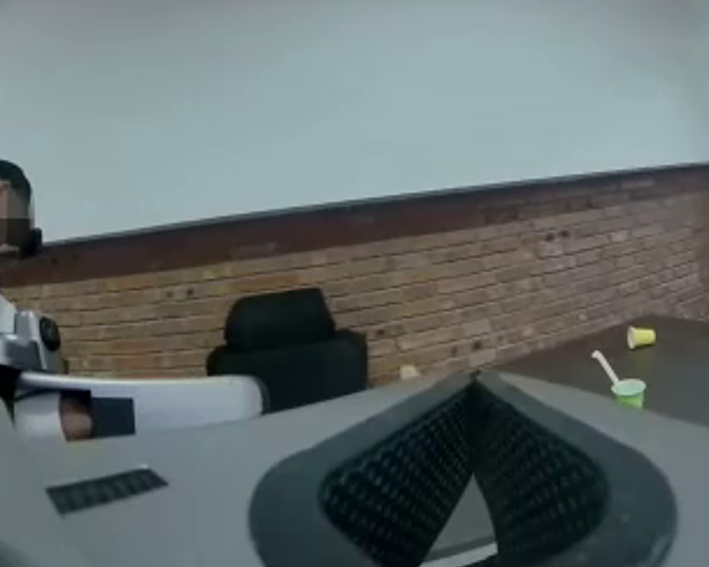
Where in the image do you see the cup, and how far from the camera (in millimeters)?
(628, 393), 593 millimeters

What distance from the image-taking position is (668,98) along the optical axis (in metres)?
1.020

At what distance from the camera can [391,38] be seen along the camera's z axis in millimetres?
1101

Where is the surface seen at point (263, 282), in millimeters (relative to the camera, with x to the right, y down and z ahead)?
(-316, 0, 1303)

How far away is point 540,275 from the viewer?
123.1 centimetres

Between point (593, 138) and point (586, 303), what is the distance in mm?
680

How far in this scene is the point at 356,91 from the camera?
1.119 metres

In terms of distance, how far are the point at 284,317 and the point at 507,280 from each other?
0.786m

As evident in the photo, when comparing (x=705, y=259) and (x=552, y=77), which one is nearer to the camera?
(x=552, y=77)

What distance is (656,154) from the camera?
1042 mm

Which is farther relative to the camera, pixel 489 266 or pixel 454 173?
pixel 489 266

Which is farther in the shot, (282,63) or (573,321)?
(573,321)

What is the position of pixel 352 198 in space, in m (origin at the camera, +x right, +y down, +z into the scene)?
(-0.014, -0.268, 1.138)

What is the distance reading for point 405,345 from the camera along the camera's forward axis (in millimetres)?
1275

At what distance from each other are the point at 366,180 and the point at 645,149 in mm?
1166

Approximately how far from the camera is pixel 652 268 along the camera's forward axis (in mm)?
1193

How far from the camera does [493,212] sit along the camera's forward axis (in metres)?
1.231

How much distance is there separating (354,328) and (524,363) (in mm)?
606
